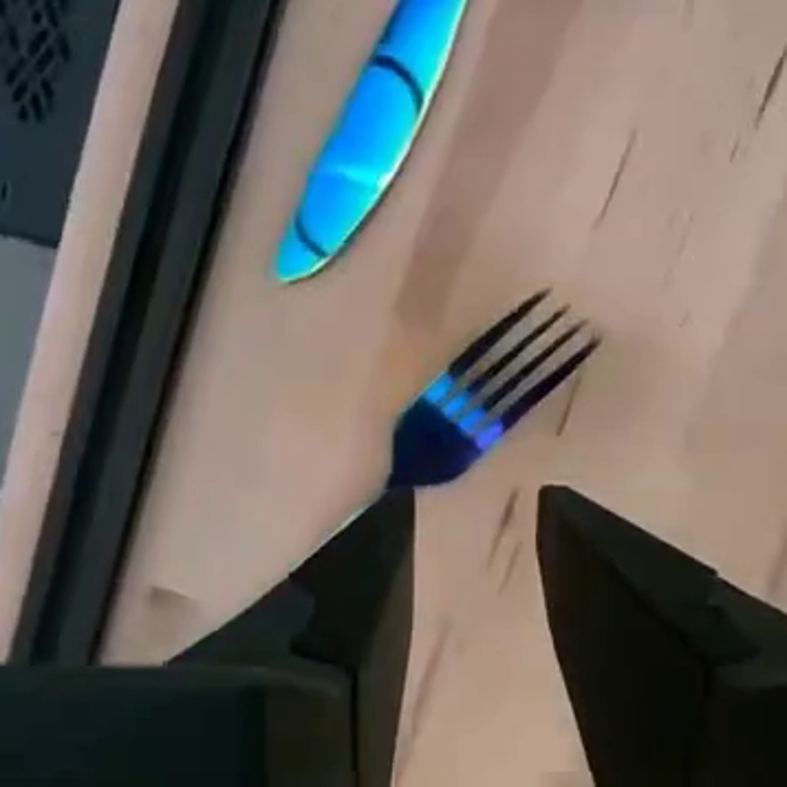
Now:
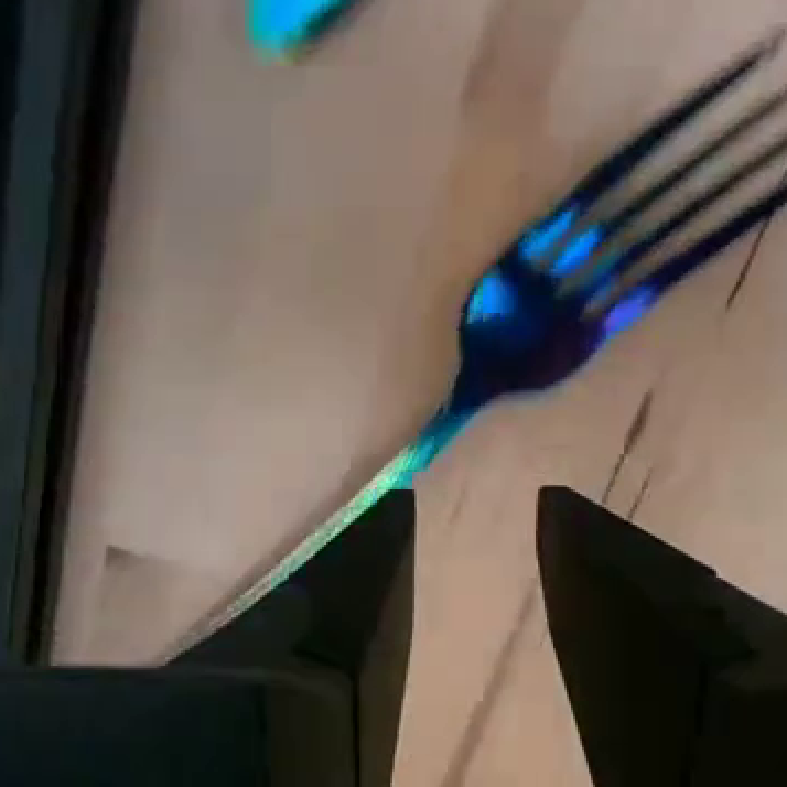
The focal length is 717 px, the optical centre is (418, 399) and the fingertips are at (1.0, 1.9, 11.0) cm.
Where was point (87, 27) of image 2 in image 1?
[184, 277]
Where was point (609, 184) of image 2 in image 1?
[476, 358]
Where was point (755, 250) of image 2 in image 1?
[569, 407]
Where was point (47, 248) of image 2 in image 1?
[148, 385]
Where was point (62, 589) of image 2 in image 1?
[114, 623]
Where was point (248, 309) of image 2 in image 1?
[260, 426]
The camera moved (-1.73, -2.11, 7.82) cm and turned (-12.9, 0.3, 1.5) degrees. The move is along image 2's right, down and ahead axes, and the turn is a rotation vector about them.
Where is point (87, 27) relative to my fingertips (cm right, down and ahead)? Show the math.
Same point in image 1: (184, 277)
Lens distortion: small
Corrected for the turn = (184, 277) rotated by (12.9, -0.3, -1.5) degrees = (159, 108)
Disparity in y = 108 − 27 = 81 px
Pixels from centre = 108 − 399 = -291 px
Depth = (focal length × move down − pixels from centre × move ahead) / disparity = (717 × (-2.11) − (-291) × 7.82) / 81 = (-1512.87 − (-2275.62)) / 81 = 762.75 / 81 = 9.4 cm
Right of the camera = (x − centre x) × depth / focal length = (87 − 418) × 9.4 / 717 = -4.3 cm
Down from the camera = (y − centre y) × depth / focal length = (27 − 399) × 9.4 / 717 = -4.9 cm
Offset = (right, down, depth) − fingertips = (-4.3, -4.9, 9.4) − (1.0, 1.9, 11.0) = (-5.3, -6.8, -1.6) cm
Would the fingertips close on that exact spot? no
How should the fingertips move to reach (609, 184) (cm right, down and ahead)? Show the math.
Same point in image 1: (476, 358)
Lens distortion: small
Corrected for the turn = (476, 358) rotated by (12.9, -0.3, -1.5) degrees = (471, 190)
Disparity in x = 471 − 609 = -138 px
Pixels from centre = 471 − 418 = 53 px
Depth = (focal length × move right − pixels from centre × move ahead) / disparity = (717 × (-1.73) − 53 × 7.82) / (-138) = (-1240.41 − 414.46) / (-138) = -1654.87 / (-138) = 12.0 cm
Right of the camera = (x − centre x) × depth / focal length = (609 − 418) × 12.0 / 717 = 3.2 cm
Down from the camera = (y − centre y) × depth / focal length = (184 − 399) × 12.0 / 717 = -3.6 cm
Offset = (right, down, depth) − fingertips = (3.2, -3.6, 12.0) − (1.0, 1.9, 11.0) = (2.2, -5.5, 1.0) cm
Would the fingertips close on that exact spot? no
